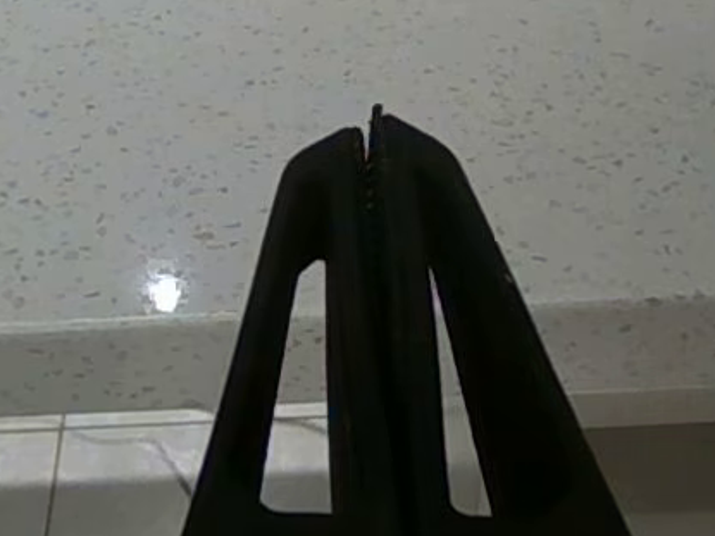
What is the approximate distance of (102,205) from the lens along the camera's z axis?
0.31 metres

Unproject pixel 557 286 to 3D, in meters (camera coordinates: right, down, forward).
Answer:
(0.050, 0.004, 0.284)

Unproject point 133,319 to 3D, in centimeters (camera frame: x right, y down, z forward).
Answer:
(-5.8, 1.3, 28.4)

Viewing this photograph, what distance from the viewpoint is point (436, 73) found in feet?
1.13

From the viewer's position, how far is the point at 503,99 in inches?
13.14

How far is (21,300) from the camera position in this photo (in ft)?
0.94

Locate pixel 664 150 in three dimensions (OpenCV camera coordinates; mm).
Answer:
(85, -34, 315)

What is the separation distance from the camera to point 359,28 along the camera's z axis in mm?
364

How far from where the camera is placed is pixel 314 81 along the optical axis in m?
0.34

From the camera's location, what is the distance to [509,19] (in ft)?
1.19

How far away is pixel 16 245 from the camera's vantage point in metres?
0.30

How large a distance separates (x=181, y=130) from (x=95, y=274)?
0.203 ft

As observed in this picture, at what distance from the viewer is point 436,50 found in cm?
35.2

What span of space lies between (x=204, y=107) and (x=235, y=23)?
46mm
